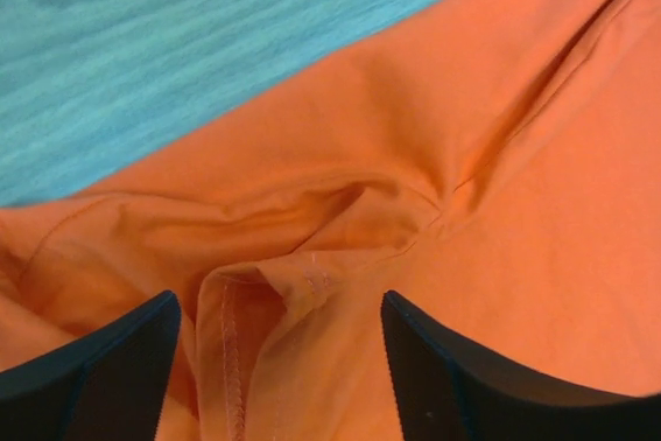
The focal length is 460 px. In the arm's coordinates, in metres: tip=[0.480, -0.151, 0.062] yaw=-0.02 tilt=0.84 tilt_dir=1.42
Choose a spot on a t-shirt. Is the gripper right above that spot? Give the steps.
T-shirt: pixel (445, 167)
Spot straight below the gripper: (273, 284)
Gap right in the image ≈ 0.075 m
Gap up in the image ≈ 0.046 m
Image right, in the arm's axes = (cos(yaw), sin(yaw)) = (cos(-0.02), sin(-0.02)) = (1.000, -0.020)
Image up, in the arm's axes = (-sin(yaw), cos(yaw)) = (0.020, 1.000)
Move = gap right * image right + gap up * image up = 0.075 * (1.000, -0.020) + 0.046 * (0.020, 1.000) = (0.076, 0.044) m
New position = tip + move = (0.480, -0.151) + (0.076, 0.044) = (0.556, -0.107) m
Distance to move = sqrt(0.076^2 + 0.044^2) = 0.088 m
Lined up (within 0.02 m)? 0.088 >= 0.02, so no
